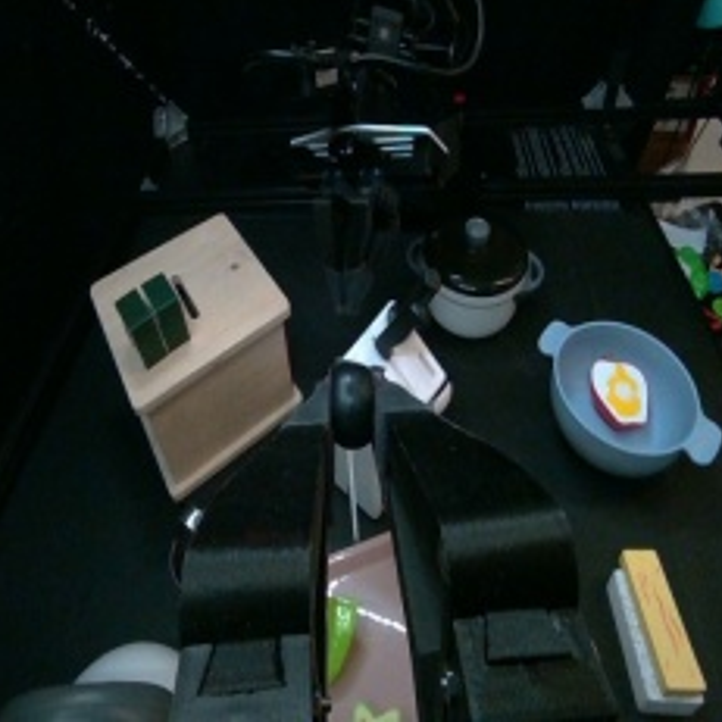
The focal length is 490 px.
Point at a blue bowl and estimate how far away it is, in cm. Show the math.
Position in the image: (579, 389)
Opposite edges: (554, 408), (689, 381)
Apparent size = sqrt((689 - 554)**2 + (408 - 381)**2) = 138 px
Real size ~ 12.1 cm
Depth = focal length * real size / apparent size = 490 * 12.1 / 138 = 43.0 cm
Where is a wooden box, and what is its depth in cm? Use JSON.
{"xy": [198, 345], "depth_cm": 41.6}
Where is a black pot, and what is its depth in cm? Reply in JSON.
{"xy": [479, 285], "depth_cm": 50.0}
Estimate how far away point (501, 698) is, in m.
0.065
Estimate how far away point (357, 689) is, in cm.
35.4
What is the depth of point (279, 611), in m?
0.071
